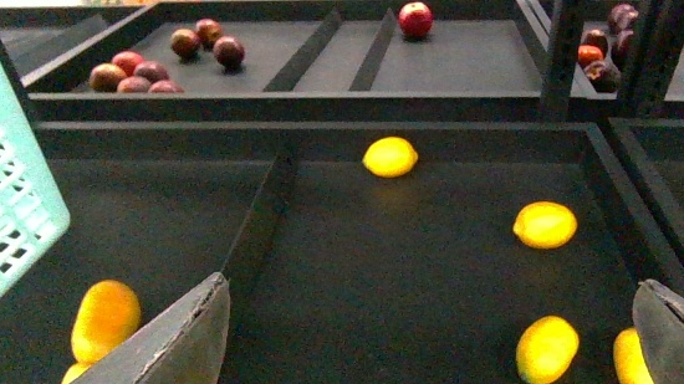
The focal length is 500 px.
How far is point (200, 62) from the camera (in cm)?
136.1
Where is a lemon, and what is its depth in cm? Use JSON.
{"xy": [392, 157], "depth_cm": 85.5}
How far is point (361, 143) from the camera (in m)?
0.899
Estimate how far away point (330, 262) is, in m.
0.704
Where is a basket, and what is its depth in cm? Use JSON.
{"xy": [30, 210], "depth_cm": 44.9}
